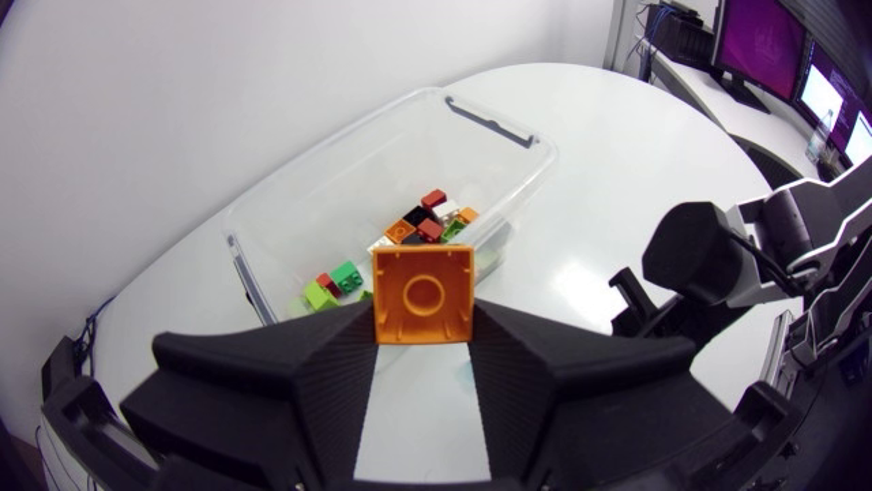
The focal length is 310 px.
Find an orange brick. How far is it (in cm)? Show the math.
Pixel: (423, 273)
Opposite edges: (375, 294), (472, 294)
Span in pixels = 472 - 375 = 97 px
Physical span ≈ 3.2 cm
Depth = focal length * physical span / span in pixels = 310 * 3.2 / 97 = 10.2 cm
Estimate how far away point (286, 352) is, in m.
0.05
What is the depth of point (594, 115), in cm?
57.9
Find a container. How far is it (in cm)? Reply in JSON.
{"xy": [433, 142], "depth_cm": 38.6}
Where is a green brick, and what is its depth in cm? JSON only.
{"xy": [319, 300], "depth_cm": 31.0}
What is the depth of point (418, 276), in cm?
10.0
